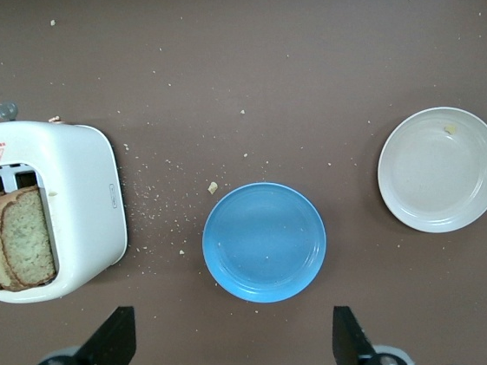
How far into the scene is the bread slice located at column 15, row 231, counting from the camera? 13.9 inches
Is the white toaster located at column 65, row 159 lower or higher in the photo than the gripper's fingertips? Higher
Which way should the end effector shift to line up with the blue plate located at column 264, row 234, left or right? Right
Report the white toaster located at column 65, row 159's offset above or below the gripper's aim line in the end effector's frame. 2.9 inches up
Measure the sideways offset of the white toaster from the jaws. 8.7 inches left
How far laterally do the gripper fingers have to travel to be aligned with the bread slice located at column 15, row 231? 9.6 inches left
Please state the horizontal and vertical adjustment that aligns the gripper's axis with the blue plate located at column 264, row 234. 0.9 inches right; 2.0 inches down
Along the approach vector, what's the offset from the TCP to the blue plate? 15.3 inches
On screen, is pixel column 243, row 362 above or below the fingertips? Below
